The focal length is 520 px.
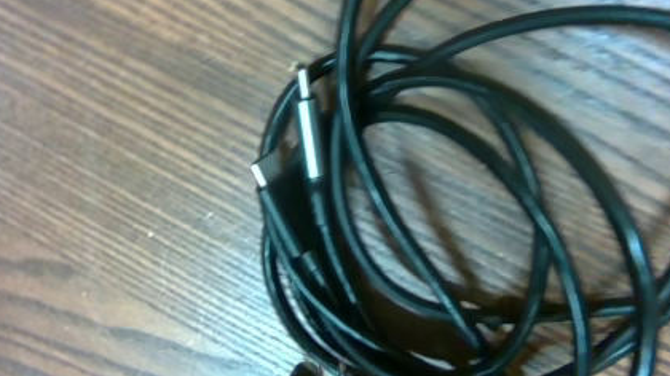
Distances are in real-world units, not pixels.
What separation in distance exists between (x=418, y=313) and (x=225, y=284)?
0.213ft

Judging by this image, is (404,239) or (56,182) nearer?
(404,239)

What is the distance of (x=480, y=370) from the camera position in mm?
146

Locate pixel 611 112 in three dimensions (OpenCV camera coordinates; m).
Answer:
(0.070, -0.019, 0.129)

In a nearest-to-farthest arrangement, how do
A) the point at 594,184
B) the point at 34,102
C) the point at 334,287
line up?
the point at 594,184, the point at 334,287, the point at 34,102

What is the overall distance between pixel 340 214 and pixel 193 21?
70mm

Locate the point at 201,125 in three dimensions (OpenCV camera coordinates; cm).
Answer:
(-4.1, -1.9, 16.0)

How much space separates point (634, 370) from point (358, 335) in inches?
2.89

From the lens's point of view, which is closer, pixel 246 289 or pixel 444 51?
pixel 444 51

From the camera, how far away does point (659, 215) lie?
0.132 meters

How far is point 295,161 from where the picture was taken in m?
0.149

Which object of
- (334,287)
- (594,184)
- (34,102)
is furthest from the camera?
(34,102)

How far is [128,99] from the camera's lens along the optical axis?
164 millimetres

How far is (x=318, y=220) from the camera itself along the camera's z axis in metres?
0.147

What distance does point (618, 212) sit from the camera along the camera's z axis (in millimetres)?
128

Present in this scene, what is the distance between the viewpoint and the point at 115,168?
17.2 centimetres

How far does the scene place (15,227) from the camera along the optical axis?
0.628ft

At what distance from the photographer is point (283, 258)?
5.82 inches

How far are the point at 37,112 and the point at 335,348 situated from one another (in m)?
0.126

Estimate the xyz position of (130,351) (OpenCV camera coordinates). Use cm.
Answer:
(-7.7, 6.2, 19.4)

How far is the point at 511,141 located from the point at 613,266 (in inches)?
1.79

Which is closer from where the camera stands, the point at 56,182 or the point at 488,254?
the point at 488,254

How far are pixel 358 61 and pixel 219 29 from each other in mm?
43
